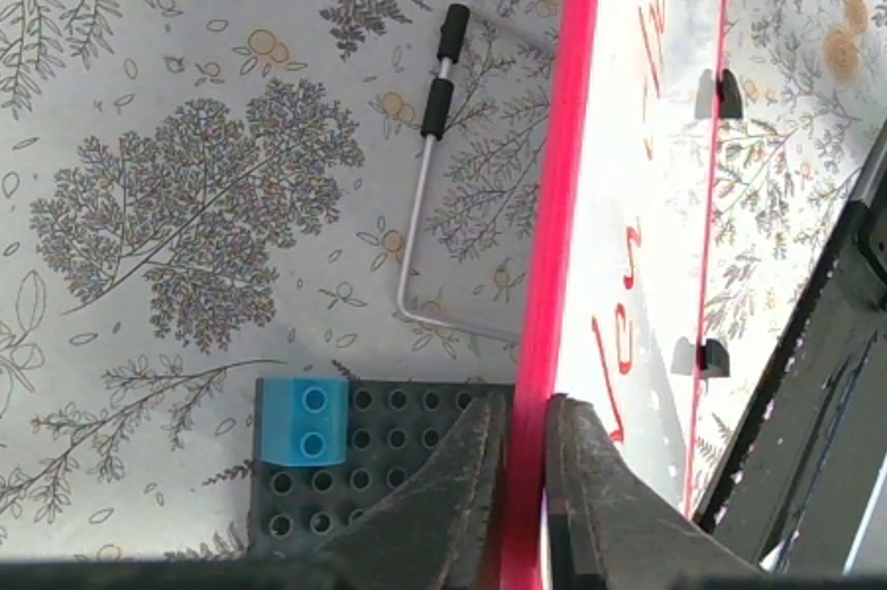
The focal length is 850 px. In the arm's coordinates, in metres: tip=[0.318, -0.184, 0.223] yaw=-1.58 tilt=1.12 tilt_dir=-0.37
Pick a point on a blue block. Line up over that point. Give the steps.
Blue block: pixel (301, 404)
Spot straight below the gripper: (210, 417)
Offset right in the picture ≈ 0.026 m
Offset up in the picture ≈ 0.005 m
Picture right, in the arm's axes = (cos(yaw), sin(yaw)) = (cos(-1.58), sin(-1.58)) = (-0.009, -1.000)
Picture up, in the arm's axes = (-sin(yaw), cos(yaw)) = (1.000, -0.009)
Move = offset right × picture right + offset up × picture up = 0.026 × (-0.009, -1.000) + 0.005 × (1.000, -0.009) = (0.005, -0.026) m
Goal = tip + move = (0.318, -0.184) + (0.005, -0.026) = (0.323, -0.210) m
Distance to move = √(0.005² + (-0.026)²) = 0.026 m
Lined up already (within 0.02 m)? 0.026 ≥ 0.02, so no
